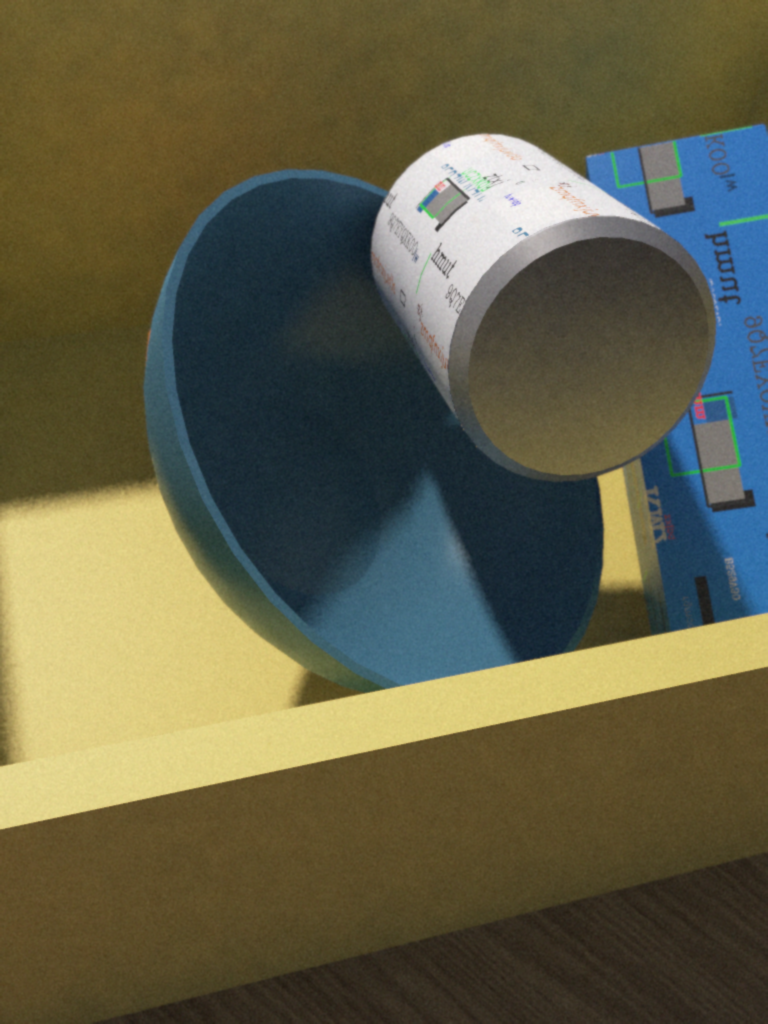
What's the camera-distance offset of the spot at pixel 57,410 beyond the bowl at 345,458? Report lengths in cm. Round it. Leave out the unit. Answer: 8
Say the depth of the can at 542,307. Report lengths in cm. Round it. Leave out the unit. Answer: 30
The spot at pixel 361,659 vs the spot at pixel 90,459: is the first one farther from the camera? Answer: No
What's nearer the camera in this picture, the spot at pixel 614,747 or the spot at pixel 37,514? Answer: spot at pixel 614,747
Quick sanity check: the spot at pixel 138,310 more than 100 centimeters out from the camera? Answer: No
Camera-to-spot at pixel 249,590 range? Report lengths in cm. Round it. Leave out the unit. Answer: 30
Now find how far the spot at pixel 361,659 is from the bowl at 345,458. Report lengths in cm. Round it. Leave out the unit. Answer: 8
